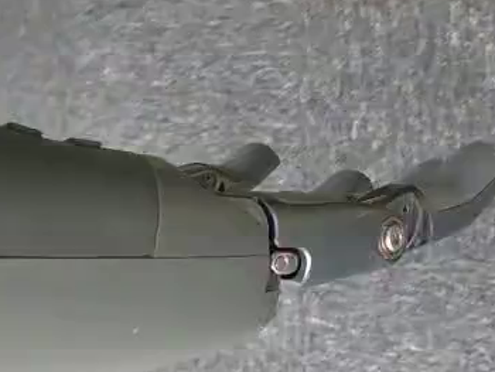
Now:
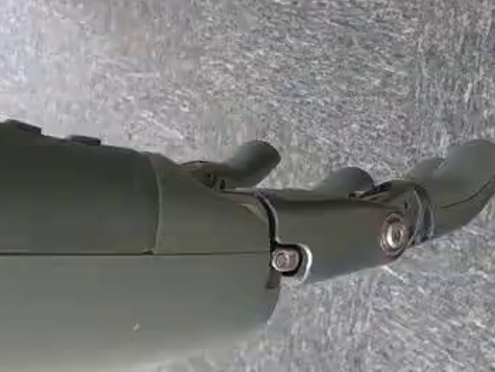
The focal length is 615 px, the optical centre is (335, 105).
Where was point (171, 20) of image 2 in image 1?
[48, 125]
